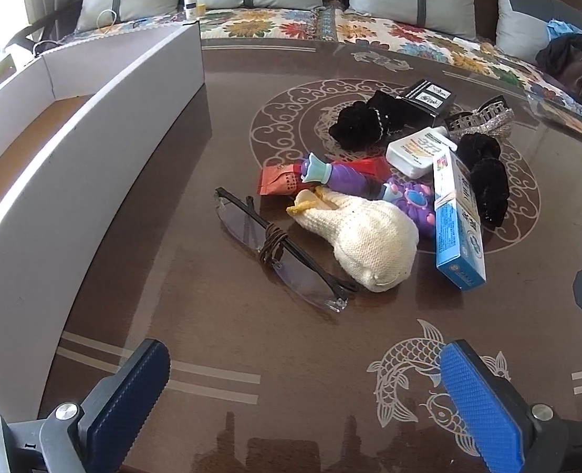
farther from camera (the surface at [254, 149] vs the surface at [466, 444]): The surface at [254, 149].
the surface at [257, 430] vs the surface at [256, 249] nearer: The surface at [257, 430].
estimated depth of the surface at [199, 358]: 7.6in.
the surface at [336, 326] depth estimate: 8.3in.
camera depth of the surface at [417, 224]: 9.9in.
